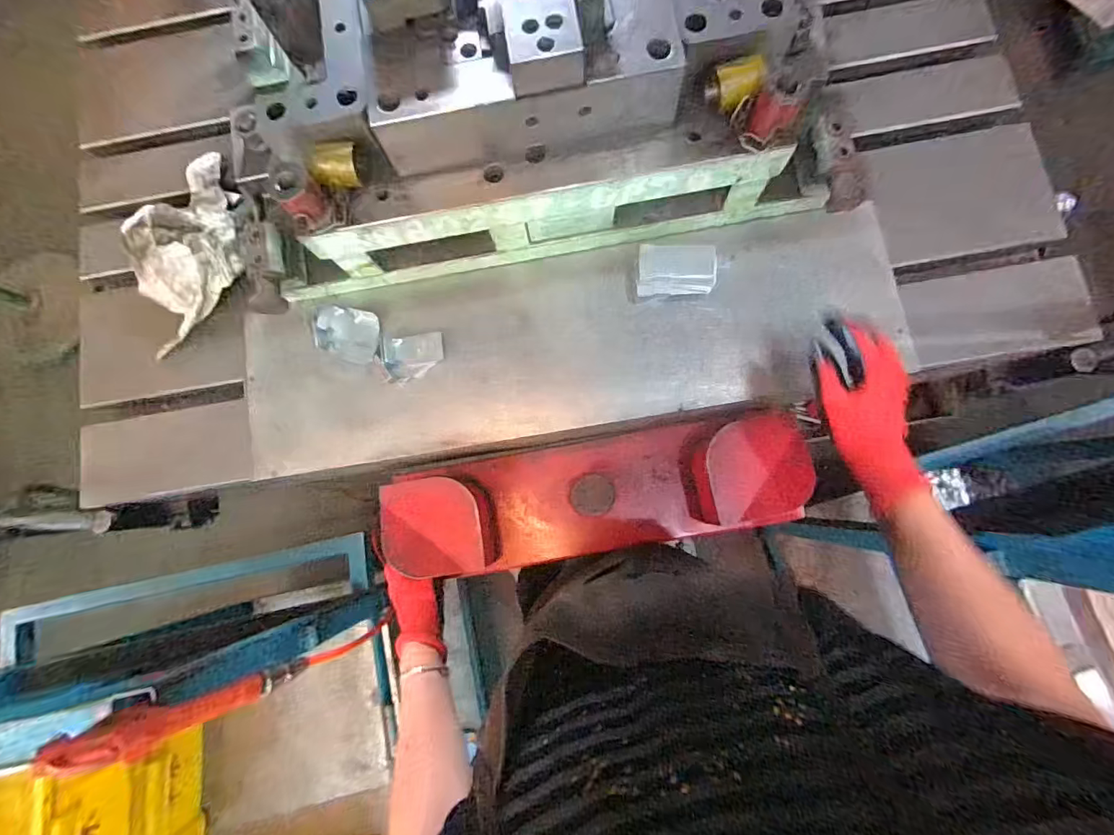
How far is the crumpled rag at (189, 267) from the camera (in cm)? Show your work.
Edge pixels: (217, 152), (158, 358)
Actual size ≈ 27.8 cm
Size in the image = √((217 − 158)² + (358 − 152)²) = 214 px
Focal length ≈ 470 px
Depth = focal length × actual size ÷ size in the image = 470 × 27.8 ÷ 214 = 61.1 cm
